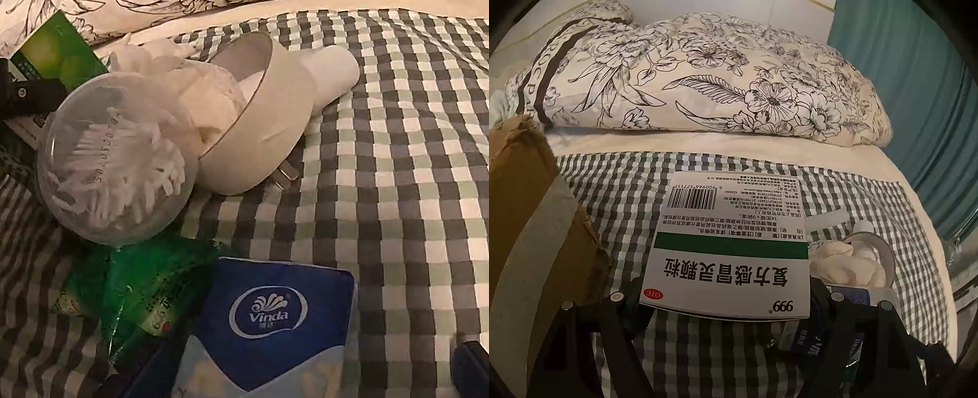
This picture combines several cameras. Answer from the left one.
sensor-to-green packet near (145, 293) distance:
11.4 centimeters.
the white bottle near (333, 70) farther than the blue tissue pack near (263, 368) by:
9.5 centimeters.
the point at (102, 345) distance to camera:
13.0 centimeters.
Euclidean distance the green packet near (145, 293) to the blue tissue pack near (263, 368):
5.1 centimeters.
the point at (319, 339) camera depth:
9.2 centimeters.
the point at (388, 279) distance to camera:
11.6 centimeters.
